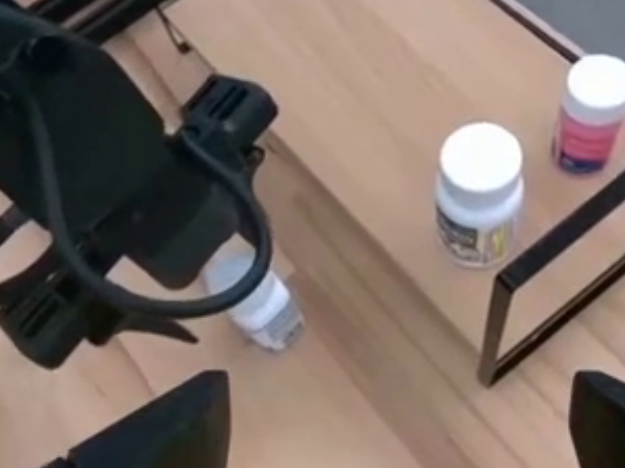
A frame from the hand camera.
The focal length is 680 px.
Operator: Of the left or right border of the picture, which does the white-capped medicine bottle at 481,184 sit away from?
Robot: left
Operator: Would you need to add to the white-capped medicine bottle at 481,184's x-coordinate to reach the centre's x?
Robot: no
